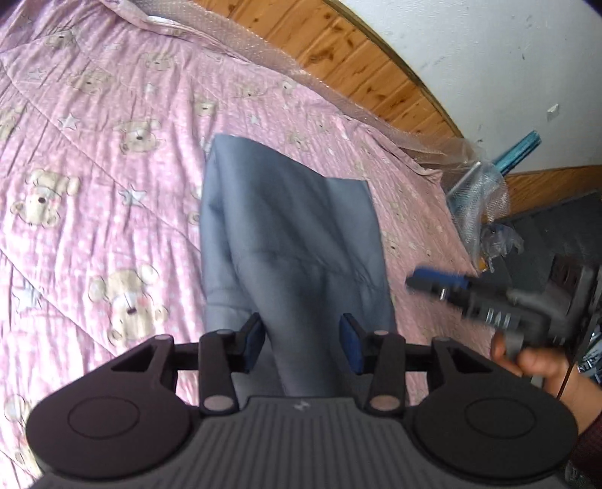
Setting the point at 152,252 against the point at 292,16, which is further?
the point at 292,16

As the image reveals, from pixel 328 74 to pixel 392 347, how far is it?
64.2 cm

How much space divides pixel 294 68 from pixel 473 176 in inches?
34.15

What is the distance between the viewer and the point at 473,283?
0.778 ft

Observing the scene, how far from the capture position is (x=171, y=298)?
0.192m

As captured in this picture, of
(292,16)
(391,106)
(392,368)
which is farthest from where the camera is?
(391,106)

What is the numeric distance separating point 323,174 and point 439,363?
1.305 feet

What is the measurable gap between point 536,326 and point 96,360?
12.69 inches

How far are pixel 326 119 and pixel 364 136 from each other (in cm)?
14.8

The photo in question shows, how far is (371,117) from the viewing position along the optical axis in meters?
0.689

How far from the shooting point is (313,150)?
462 mm

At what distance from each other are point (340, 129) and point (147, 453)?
660 mm

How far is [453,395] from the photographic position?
5.6cm

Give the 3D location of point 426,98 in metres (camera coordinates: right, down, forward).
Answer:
(0.356, -0.440, 0.656)

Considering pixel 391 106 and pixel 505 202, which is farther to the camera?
pixel 505 202

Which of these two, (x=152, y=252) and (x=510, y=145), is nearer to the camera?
(x=152, y=252)

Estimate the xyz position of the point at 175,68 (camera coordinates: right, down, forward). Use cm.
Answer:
(-19.3, -27.6, 32.1)

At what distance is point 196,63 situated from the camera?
0.359m

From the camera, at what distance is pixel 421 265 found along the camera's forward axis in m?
0.540

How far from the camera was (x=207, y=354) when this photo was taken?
3.09 inches

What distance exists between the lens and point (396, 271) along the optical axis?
0.450m

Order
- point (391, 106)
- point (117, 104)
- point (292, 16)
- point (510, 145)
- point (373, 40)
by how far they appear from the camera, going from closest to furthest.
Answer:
point (117, 104) < point (292, 16) < point (373, 40) < point (391, 106) < point (510, 145)

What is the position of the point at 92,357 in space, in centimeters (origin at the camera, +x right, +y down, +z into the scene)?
(-13.8, 7.0, 13.3)
